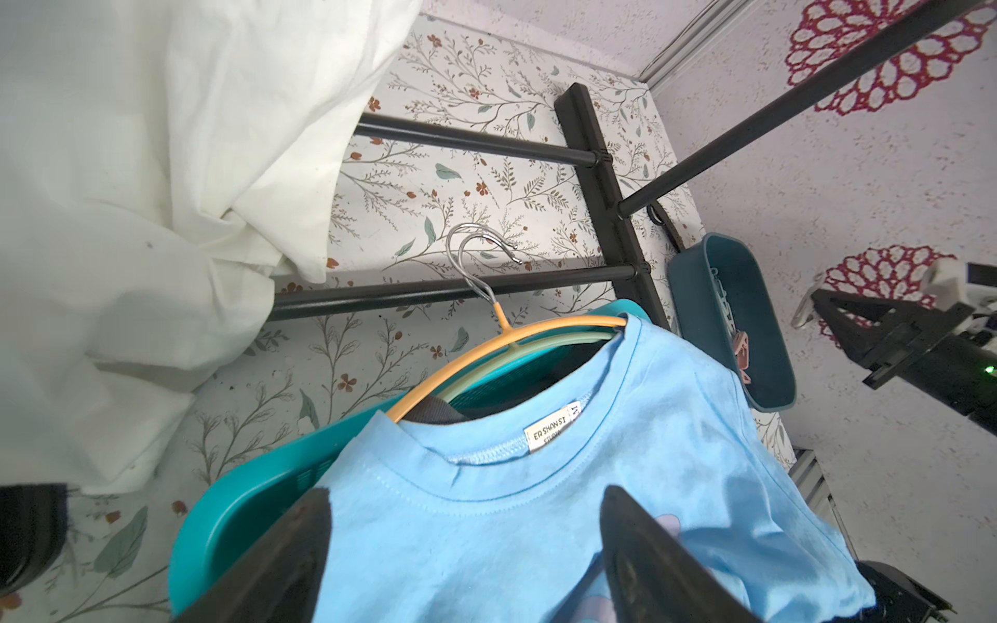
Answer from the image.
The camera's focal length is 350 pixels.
<question>So if I just push forward from here, do I pass within 3 centimetres of the blue garment near (465, 520)?</question>
<answer>no</answer>
<question>What is the remaining forward travel for the fingers to reach the blue garment near (465, 520) in cm?</question>
<answer>The blue garment near (465, 520) is 4.8 centimetres ahead.</answer>
<question>Tell me how much farther the gripper must advance to line up with the teal basket near (247, 500). Answer in cm.</question>
<answer>3.4 centimetres from the fingertips.</answer>
<question>Gripper needs to go left or right to reach the teal basket near (247, 500)?</question>
<answer>Left!</answer>
